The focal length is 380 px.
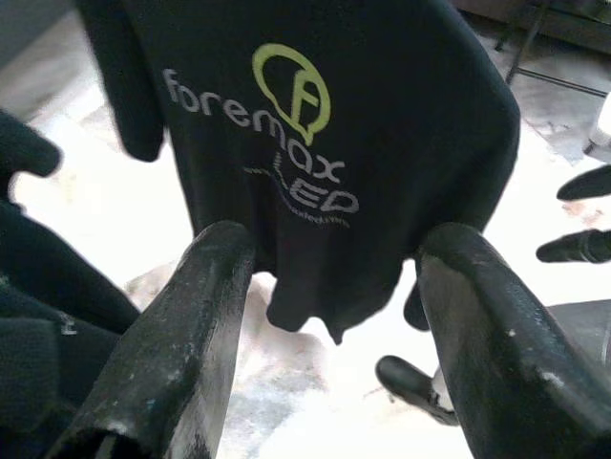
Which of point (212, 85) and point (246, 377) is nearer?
point (212, 85)

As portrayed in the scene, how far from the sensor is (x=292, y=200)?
1.327 feet

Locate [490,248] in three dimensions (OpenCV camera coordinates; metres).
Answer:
(0.039, 0.003, 0.080)

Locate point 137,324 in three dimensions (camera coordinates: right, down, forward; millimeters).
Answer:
(-27, 15, 61)

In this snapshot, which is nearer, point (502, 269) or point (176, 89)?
point (502, 269)

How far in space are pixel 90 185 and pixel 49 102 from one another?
297mm

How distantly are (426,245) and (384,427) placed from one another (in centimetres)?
72.9

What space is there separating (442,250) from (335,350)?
73.0 centimetres

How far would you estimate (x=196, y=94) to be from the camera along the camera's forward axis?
338 millimetres

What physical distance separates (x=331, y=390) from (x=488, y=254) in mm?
731

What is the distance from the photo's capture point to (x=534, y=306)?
6.3cm

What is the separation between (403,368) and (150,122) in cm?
62.2

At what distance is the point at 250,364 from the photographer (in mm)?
755

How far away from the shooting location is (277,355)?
0.767 m

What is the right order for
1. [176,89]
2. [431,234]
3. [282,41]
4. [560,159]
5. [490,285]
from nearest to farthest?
[490,285] < [431,234] < [282,41] < [176,89] < [560,159]

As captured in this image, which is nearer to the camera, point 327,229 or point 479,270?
point 479,270

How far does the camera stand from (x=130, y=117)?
40.1 cm

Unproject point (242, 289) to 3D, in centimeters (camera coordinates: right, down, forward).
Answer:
(-1.4, 1.3, 8.6)

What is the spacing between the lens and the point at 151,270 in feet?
2.773

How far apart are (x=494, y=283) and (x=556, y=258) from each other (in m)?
0.309

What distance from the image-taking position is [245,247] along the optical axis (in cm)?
8.9

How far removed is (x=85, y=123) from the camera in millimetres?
994

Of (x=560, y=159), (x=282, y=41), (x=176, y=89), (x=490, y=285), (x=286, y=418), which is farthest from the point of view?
(x=560, y=159)
